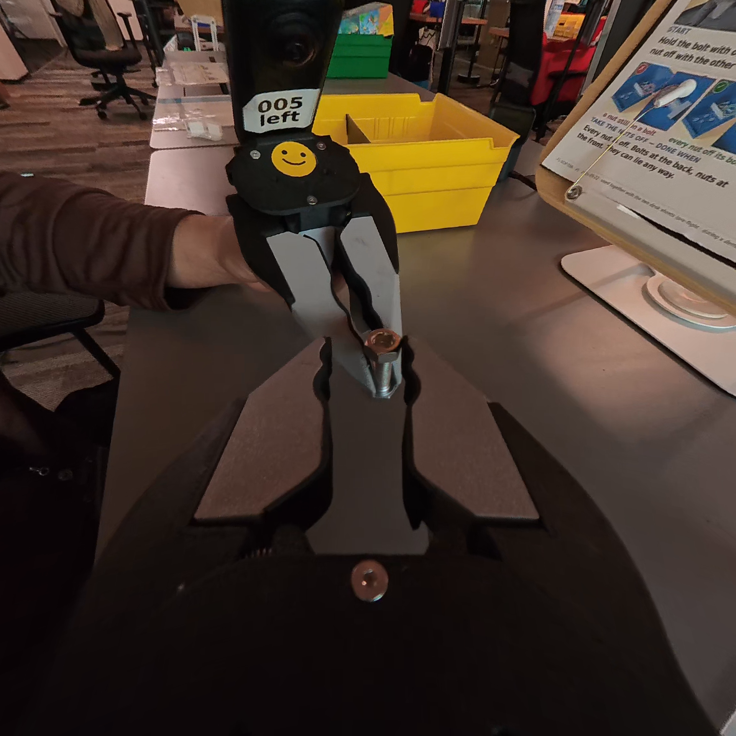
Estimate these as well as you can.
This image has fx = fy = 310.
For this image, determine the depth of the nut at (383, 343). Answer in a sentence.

The distance between the lens and the nut at (383, 343) is 153 mm.

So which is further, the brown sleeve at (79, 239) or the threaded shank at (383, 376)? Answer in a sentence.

Of the brown sleeve at (79, 239) and the threaded shank at (383, 376), the more distant from the viewpoint is the brown sleeve.

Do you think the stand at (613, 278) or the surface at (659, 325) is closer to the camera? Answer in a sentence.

Of the stand at (613, 278) and the surface at (659, 325), the shallower in depth is the surface at (659, 325).

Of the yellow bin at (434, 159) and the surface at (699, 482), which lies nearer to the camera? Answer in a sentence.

Out of the yellow bin at (434, 159) and the surface at (699, 482), closest to the camera is the surface at (699, 482).

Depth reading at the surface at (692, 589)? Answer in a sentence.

Measured from the camera, the surface at (692, 589) is 169 mm away.

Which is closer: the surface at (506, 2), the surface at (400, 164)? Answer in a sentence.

In the depth comparison of the surface at (506, 2) and the surface at (400, 164), the closer one is the surface at (400, 164).

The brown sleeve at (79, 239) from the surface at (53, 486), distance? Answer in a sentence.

The actual distance between the brown sleeve at (79, 239) and the surface at (53, 486) is close to 213 mm.

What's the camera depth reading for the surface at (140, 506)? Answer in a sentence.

Looking through the camera, the surface at (140, 506) is about 64 mm away.

